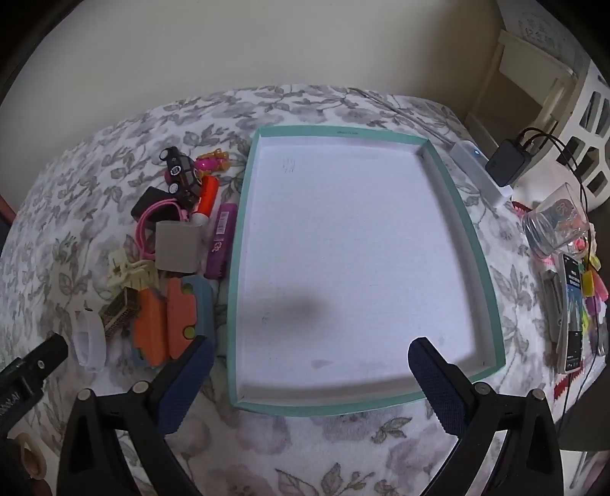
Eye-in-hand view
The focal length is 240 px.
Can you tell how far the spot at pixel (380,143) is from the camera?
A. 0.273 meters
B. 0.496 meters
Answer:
A.
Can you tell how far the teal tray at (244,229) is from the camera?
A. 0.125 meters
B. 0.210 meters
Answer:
B.
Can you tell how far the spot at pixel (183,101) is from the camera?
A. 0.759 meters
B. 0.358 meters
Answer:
B.
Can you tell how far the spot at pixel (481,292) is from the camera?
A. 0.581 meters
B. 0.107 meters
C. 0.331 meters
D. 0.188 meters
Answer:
D.
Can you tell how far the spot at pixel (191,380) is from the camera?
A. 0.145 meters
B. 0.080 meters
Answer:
B.
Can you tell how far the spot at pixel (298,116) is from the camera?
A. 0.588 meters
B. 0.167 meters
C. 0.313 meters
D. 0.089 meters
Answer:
C.
